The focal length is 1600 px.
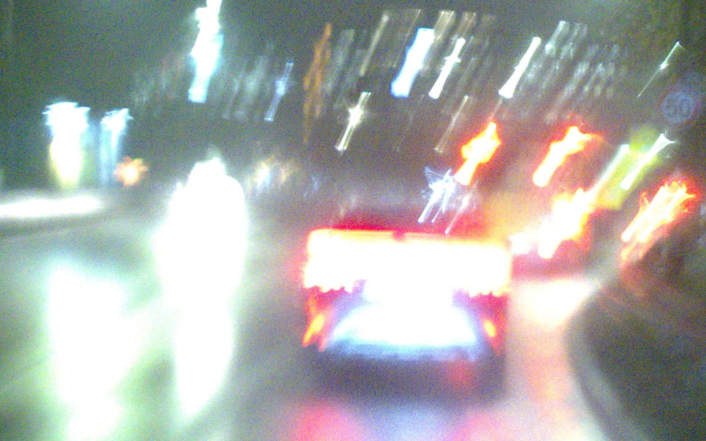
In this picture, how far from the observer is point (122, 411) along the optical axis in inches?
433

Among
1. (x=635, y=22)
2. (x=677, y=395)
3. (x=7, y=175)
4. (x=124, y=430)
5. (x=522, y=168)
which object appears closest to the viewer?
(x=124, y=430)

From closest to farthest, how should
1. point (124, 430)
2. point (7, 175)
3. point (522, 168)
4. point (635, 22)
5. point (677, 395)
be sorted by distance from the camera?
1. point (124, 430)
2. point (677, 395)
3. point (635, 22)
4. point (522, 168)
5. point (7, 175)

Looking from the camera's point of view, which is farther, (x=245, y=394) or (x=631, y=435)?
(x=245, y=394)

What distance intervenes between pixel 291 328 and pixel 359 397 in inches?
29.8

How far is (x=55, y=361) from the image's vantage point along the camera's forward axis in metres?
14.1

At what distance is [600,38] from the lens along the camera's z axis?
2136 cm

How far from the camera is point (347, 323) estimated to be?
41.1 ft

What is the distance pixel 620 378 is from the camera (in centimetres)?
1335

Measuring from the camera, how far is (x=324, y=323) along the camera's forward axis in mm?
12507

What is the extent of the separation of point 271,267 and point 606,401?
9.19 feet

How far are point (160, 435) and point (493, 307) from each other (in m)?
3.34

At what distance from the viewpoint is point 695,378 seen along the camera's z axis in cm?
1297

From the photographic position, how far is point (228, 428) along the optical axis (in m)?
10.6

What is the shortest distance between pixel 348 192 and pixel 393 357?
135 centimetres

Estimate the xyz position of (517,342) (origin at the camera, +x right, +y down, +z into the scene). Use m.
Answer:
(1.27, 0.94, 12.41)

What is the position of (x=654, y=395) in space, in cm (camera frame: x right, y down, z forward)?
(227, 131, 1210)

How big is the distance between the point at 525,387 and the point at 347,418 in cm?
141

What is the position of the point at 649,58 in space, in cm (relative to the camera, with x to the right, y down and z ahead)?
(476, -259, 2577)

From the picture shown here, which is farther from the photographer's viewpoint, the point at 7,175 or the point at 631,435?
the point at 7,175

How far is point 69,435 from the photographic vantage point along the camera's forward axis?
404 inches

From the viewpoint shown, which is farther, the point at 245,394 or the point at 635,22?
the point at 635,22

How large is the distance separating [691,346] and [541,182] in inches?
839
